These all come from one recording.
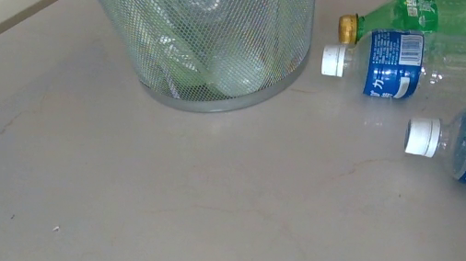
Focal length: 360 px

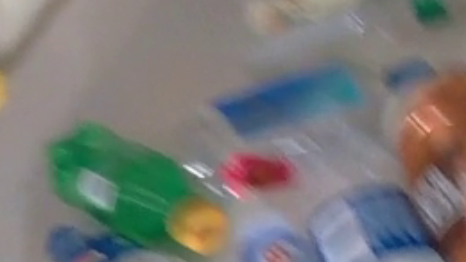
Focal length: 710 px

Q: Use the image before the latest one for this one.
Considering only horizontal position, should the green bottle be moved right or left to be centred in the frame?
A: Left
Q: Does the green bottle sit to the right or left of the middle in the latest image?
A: Left
